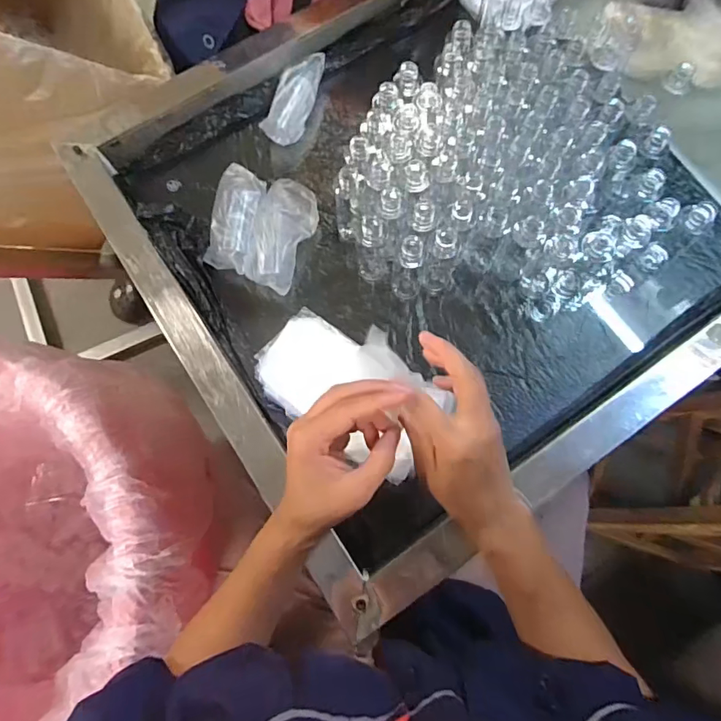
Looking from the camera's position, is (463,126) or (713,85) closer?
(463,126)

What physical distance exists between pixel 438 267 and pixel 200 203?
0.293 m

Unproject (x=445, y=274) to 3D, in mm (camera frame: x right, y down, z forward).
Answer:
(93, -94, 528)

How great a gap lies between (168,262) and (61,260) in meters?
0.750

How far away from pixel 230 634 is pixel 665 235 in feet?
1.858

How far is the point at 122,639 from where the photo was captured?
49.6 centimetres

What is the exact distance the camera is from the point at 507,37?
1.722 feet

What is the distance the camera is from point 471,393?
35.4 centimetres

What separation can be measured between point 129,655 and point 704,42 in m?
0.920

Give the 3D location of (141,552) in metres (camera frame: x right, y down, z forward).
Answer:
(-0.236, 0.208, 0.522)

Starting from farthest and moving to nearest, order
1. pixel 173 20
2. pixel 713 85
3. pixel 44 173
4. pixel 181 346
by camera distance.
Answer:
pixel 173 20 → pixel 44 173 → pixel 713 85 → pixel 181 346

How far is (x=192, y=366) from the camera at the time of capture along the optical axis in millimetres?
464

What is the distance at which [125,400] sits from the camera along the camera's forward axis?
2.066 feet

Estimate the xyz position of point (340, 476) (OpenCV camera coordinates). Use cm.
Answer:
(-1.4, 8.4, 35.1)

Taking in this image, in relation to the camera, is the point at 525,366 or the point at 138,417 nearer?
the point at 525,366

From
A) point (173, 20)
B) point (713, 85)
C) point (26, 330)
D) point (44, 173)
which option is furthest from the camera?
point (26, 330)

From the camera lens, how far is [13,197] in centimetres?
68.0

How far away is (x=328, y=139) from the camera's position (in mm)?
590

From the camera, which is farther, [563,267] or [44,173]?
[44,173]

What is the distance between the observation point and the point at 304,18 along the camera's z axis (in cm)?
61.2

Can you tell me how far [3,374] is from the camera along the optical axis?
22.64 inches

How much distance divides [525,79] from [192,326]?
42.9cm

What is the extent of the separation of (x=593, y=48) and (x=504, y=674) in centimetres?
60.6
